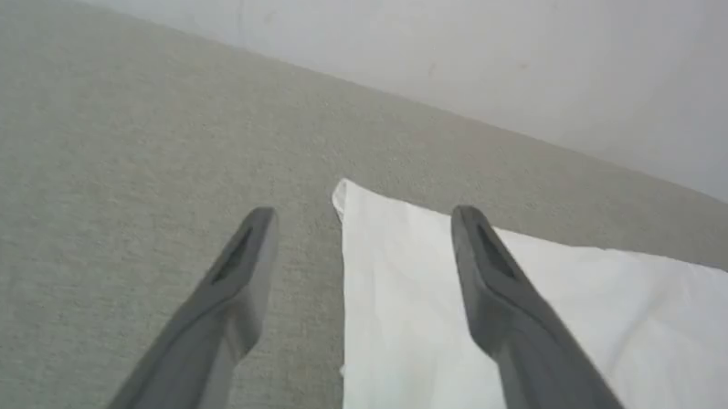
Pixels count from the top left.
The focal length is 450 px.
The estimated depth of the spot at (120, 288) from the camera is 219 mm.
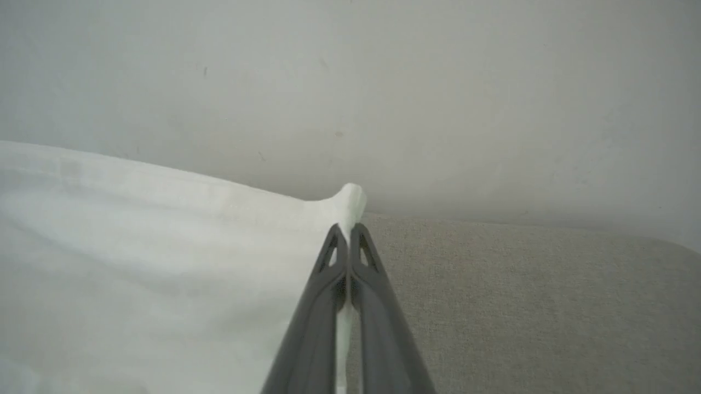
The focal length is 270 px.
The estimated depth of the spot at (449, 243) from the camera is 287 mm.
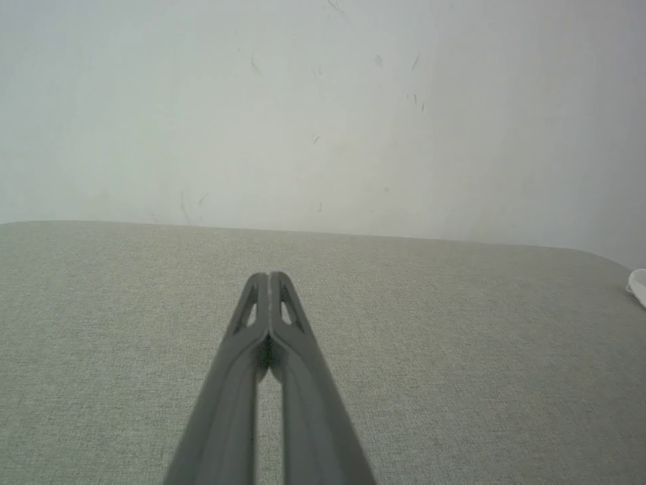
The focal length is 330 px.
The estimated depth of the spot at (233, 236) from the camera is 446 mm.
